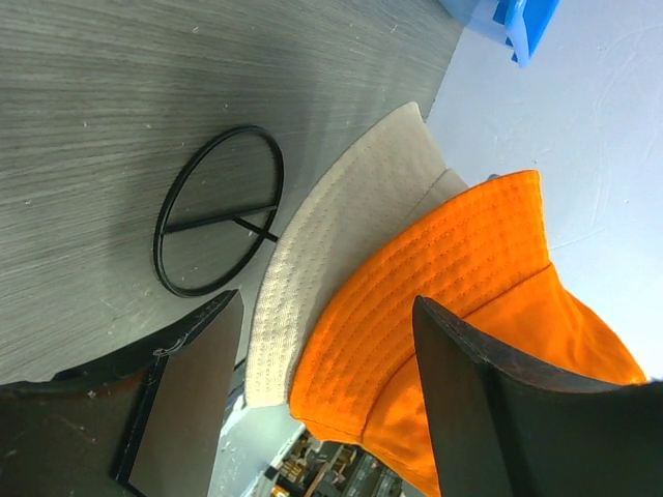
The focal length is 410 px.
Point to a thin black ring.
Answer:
[218,212]

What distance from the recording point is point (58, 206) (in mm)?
190

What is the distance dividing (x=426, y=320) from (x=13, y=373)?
0.22m

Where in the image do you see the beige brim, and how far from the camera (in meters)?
(342,238), 0.213 meters

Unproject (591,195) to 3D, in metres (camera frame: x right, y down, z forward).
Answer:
(0.473, -0.101, 0.732)

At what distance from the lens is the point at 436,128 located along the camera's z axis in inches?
31.47

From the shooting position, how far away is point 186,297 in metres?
0.32

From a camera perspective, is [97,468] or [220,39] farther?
[220,39]

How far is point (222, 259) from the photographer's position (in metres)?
0.34

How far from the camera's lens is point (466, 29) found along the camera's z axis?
2.379ft

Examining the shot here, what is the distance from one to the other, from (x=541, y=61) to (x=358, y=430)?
0.73m

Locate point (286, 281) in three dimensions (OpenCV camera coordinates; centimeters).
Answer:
(-2.4, 1.6, 21.1)

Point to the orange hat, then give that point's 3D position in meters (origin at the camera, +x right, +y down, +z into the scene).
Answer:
(466, 300), at (0.068, 0.025, 0.205)

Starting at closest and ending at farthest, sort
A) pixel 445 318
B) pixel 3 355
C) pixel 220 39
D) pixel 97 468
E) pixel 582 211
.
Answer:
pixel 97 468, pixel 445 318, pixel 3 355, pixel 220 39, pixel 582 211

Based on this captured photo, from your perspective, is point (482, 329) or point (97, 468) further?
point (482, 329)

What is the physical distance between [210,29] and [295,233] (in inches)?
4.88

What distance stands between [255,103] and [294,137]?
0.248 ft

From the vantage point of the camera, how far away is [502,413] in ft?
0.23

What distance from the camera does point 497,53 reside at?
2.360ft

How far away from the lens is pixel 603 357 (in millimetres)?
218
